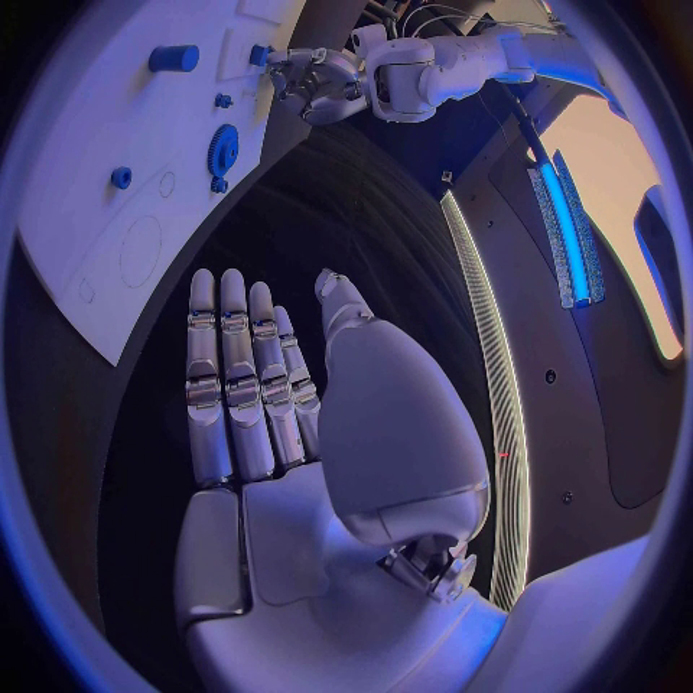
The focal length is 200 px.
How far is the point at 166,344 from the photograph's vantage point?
0.211 meters

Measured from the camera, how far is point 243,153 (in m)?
0.244

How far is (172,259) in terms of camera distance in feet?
0.617

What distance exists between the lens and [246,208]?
0.364 m

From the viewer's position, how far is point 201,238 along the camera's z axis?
0.262m

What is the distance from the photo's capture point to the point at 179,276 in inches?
9.21

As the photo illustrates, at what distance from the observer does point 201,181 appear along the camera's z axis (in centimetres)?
17.9

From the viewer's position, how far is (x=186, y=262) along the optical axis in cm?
24.1

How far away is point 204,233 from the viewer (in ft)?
0.866
